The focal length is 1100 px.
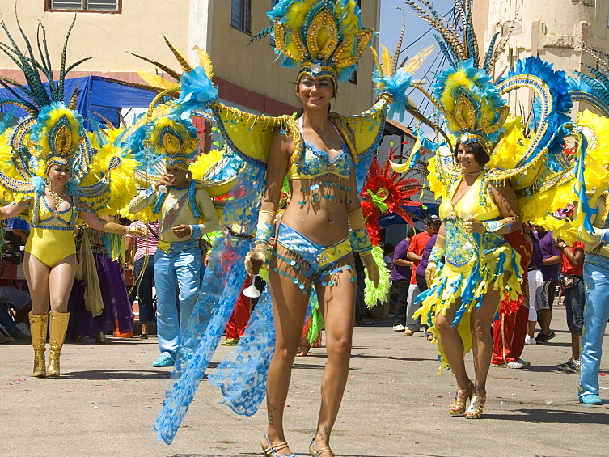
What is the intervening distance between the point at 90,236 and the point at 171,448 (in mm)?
6912

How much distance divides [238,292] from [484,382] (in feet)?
8.24

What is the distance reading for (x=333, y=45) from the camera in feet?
19.6

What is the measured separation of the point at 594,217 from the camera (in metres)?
8.83

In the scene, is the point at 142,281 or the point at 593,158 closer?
the point at 593,158

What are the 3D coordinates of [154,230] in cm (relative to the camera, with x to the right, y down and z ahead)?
(-156, 2, 1143)

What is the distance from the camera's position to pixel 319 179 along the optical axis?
5840 millimetres

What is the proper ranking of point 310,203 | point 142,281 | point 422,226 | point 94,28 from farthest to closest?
point 422,226
point 94,28
point 142,281
point 310,203

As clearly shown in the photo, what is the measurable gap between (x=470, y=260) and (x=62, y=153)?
3752 millimetres

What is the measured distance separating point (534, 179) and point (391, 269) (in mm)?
11011

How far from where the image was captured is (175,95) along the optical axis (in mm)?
7585

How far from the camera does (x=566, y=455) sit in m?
6.24

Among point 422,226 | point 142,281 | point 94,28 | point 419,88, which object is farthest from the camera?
point 422,226

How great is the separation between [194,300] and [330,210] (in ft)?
13.9

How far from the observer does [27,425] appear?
6.65 m

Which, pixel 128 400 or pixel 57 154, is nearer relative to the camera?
pixel 128 400

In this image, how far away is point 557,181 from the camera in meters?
8.12

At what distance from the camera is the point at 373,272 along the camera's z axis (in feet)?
19.9

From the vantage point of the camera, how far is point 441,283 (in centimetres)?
800

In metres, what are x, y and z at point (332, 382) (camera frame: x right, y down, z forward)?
(0.14, 0.78, 5.58)

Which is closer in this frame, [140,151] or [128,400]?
[128,400]

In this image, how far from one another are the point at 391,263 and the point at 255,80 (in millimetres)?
4915

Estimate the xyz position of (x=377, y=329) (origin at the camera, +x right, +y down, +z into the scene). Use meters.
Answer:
(1.15, 1.60, 17.40)
